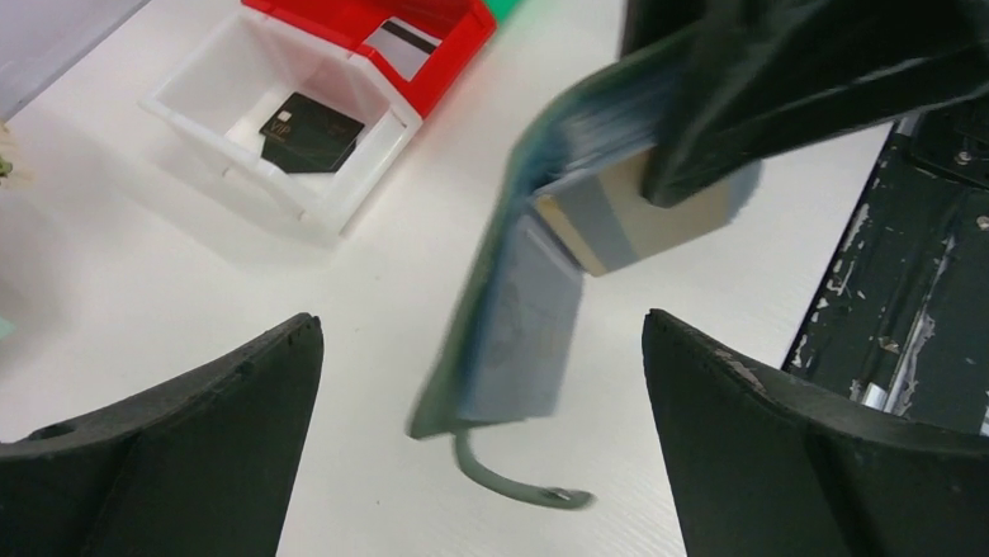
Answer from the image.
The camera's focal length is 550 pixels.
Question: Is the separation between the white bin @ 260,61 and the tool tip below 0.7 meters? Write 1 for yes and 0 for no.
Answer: 1

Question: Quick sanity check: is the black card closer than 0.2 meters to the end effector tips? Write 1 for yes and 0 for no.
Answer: 0

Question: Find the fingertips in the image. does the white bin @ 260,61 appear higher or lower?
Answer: higher

